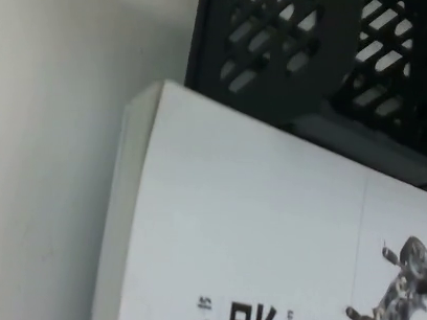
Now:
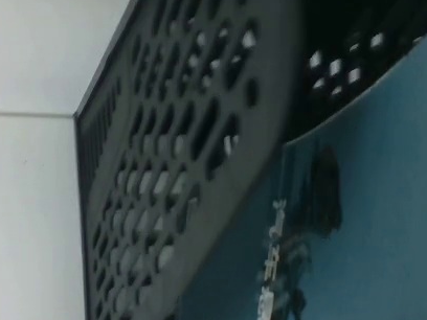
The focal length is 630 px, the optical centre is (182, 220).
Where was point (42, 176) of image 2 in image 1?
out of view
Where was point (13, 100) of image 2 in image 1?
out of view
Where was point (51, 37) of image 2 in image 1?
out of view
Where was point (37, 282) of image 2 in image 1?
out of view
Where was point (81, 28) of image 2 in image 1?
out of view
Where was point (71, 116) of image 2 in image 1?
out of view
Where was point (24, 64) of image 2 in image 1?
out of view
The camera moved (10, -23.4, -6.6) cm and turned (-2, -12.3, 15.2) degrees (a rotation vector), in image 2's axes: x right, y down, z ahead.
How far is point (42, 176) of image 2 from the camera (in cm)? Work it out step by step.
Match in image 1: out of view, so can't triangulate
Estimated depth ≈ 42.8 cm
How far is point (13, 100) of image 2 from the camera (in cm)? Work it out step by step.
Match in image 1: out of view, so can't triangulate
Estimated depth ≈ 40.9 cm
